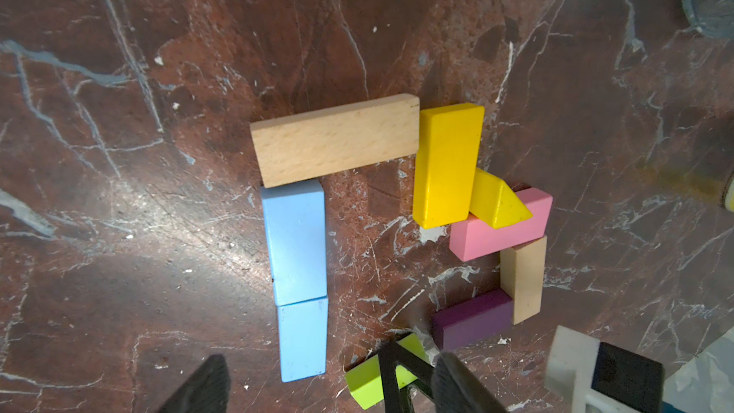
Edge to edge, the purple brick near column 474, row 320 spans 3.1 centimetres.
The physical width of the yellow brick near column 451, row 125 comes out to 3.2 centimetres.
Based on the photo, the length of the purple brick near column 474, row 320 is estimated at 6.4 centimetres.
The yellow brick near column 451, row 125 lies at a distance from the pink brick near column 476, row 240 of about 7.5 centimetres.
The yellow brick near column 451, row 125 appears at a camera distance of 13.8 centimetres.
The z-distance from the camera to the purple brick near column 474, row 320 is 21.3 centimetres.
